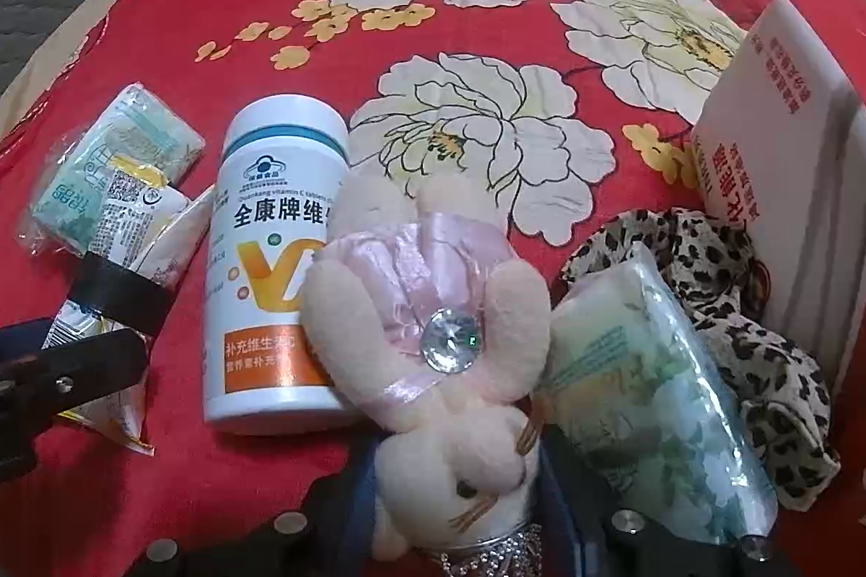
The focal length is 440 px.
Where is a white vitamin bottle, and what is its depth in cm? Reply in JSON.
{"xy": [274, 267], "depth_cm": 10.6}
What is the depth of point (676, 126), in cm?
15.9
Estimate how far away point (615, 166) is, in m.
0.152
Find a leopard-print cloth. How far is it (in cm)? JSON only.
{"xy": [754, 324], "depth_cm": 8.9}
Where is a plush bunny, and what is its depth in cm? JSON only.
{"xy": [436, 324], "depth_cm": 10.1}
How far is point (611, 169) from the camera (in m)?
0.151
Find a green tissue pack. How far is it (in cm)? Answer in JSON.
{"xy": [653, 404], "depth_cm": 8.4}
